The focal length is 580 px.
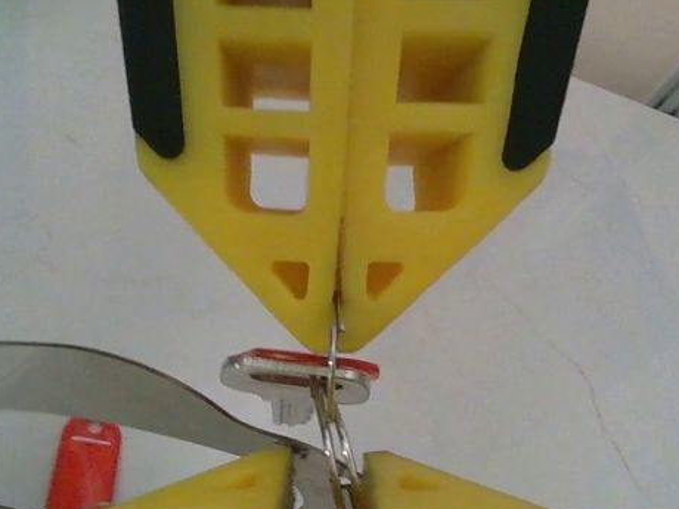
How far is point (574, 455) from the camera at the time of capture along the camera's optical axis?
30.5 centimetres

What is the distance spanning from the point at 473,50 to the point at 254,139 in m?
0.028

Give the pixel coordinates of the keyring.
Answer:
[73,381]

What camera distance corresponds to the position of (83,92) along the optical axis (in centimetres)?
33.5

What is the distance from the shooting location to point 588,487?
0.294 meters

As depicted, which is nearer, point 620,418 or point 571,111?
point 620,418

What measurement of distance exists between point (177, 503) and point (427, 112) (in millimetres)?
57

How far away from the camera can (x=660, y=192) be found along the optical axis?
55.3 centimetres

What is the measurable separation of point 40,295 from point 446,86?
223 mm

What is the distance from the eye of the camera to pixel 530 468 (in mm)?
288

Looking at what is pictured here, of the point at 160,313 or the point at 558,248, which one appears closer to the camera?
the point at 160,313

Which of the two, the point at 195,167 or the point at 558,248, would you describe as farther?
the point at 558,248

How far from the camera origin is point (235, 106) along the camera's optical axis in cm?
7.3

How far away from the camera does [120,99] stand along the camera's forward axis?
1.125 feet

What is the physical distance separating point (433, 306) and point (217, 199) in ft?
0.901

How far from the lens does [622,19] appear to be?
684mm

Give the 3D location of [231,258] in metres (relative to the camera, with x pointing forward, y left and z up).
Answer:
(0.074, 0.014, -0.001)

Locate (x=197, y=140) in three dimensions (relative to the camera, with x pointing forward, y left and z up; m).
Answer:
(0.068, 0.017, 0.013)
